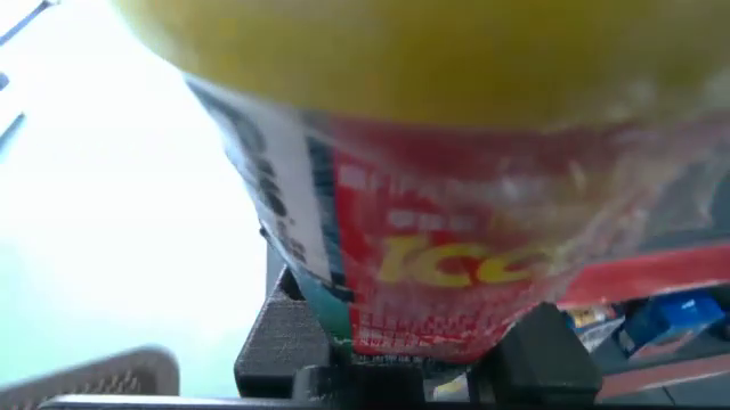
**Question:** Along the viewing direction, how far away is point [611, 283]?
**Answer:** 34 centimeters

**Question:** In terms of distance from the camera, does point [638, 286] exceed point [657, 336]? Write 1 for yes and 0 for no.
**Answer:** 0

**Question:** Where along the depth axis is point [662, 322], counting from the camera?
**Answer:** 59 centimeters

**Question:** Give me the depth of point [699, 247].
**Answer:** 33 centimeters

